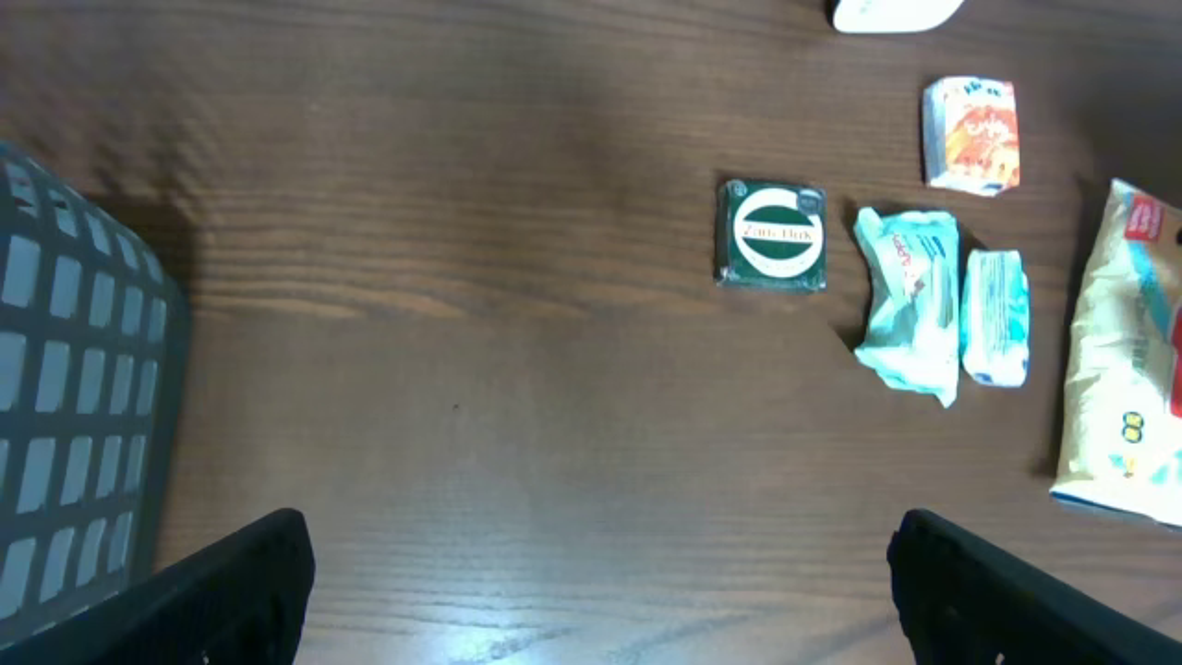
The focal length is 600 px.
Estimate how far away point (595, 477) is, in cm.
35.6
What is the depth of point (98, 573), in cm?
27.4
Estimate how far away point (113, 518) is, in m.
0.28
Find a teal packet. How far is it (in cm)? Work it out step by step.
Location: (909, 242)
Endpoints: (907, 213), (907, 390)
Span in the image = 390 - 213 = 177 px
Actual span ≈ 11.2 cm
Distance = focal length * actual span / span in the image = 600 * 11.2 / 177 = 38.0 cm
